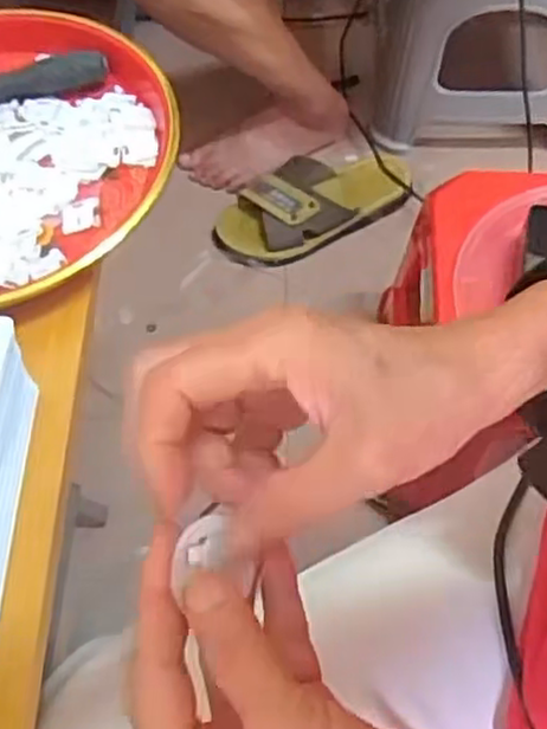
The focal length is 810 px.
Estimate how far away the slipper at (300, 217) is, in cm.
105.4
